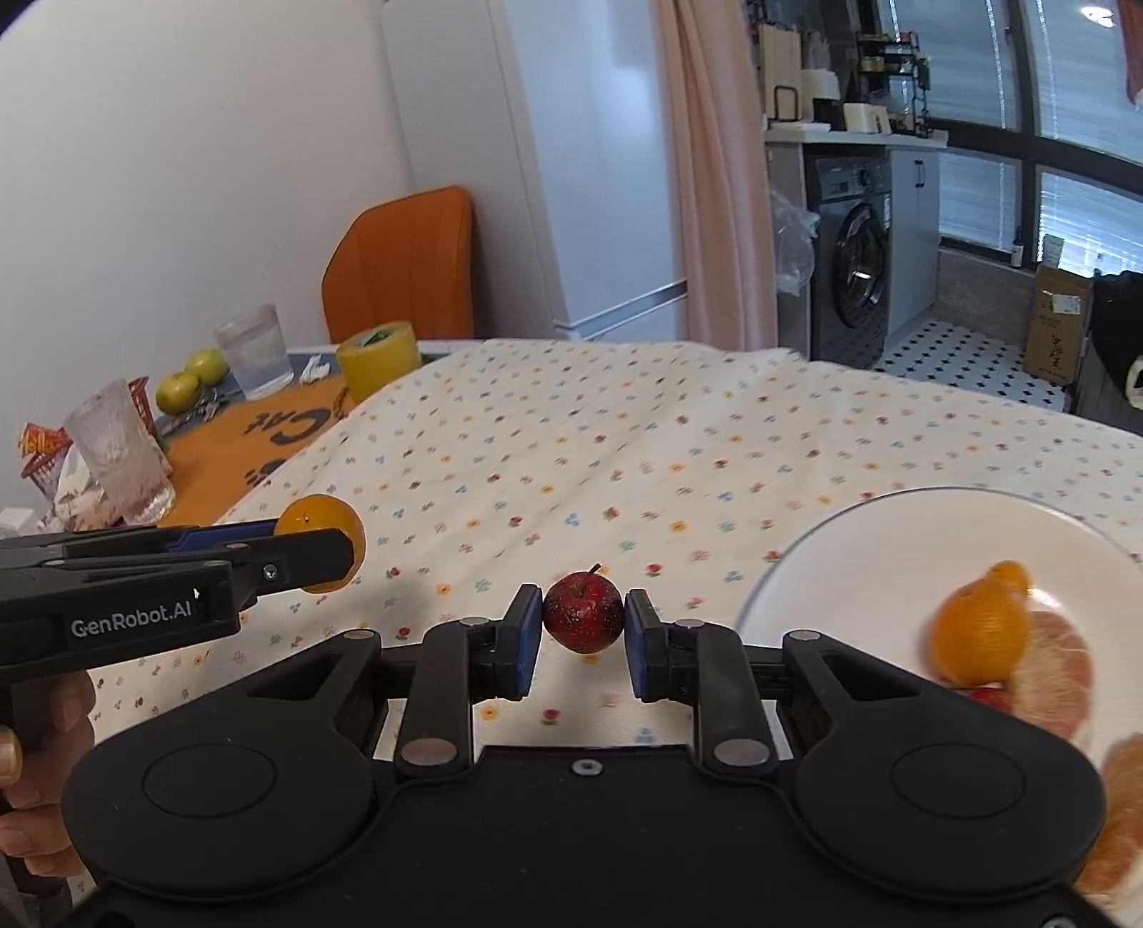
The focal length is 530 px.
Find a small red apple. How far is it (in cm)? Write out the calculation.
Position in the image: (581, 604)
Endpoints: (552, 635), (617, 590)
Apparent size = √((617 − 552)² + (635 − 590)²) = 79 px
True size ≈ 2.1 cm
Depth = focal length × true size ÷ apparent size = 530 × 2.1 ÷ 79 = 14.1 cm
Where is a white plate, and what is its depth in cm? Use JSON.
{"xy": [871, 575], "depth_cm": 19.1}
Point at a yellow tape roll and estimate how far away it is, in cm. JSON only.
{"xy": [378, 355], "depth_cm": 46.0}
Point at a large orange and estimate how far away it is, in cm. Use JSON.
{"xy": [319, 510], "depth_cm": 18.8}
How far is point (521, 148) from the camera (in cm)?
79.7
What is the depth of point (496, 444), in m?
0.365
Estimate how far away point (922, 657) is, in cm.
17.2
